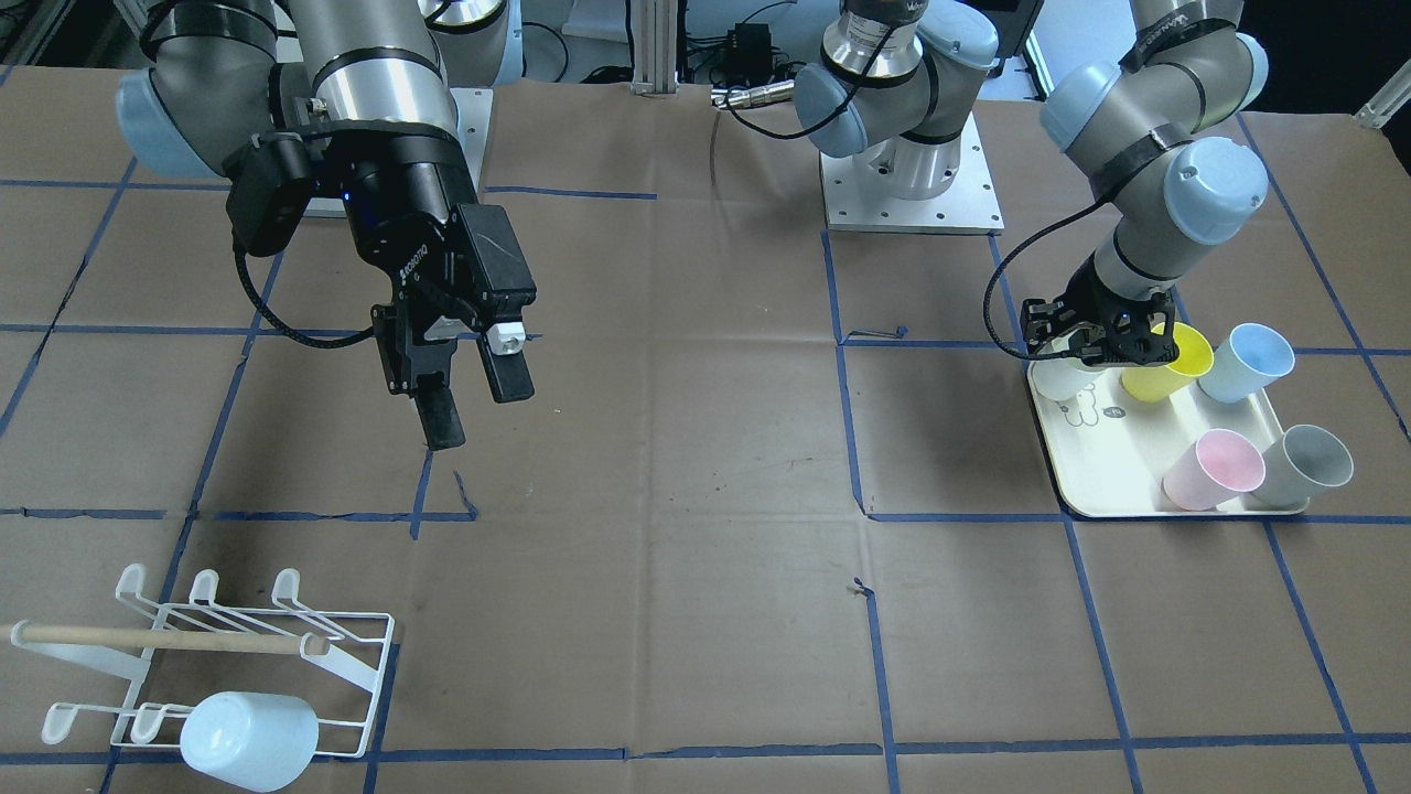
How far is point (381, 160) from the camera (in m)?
0.432
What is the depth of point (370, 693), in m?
0.741
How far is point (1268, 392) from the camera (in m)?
0.961
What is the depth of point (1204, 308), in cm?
103.9
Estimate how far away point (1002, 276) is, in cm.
104.4
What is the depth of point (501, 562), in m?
0.821
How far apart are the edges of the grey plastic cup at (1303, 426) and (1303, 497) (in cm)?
8.3
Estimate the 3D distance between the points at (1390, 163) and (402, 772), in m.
1.612
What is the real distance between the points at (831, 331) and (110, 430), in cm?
85.4
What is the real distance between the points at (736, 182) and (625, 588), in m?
0.606
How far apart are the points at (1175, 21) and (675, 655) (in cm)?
75.4
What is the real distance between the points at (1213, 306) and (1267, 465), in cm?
30.2
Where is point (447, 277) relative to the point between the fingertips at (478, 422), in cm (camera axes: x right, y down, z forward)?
-1.3, -8.2, -1.7
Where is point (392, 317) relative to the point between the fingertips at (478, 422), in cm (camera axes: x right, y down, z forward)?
-7.0, -6.7, 4.8
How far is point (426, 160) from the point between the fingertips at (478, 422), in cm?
15.3
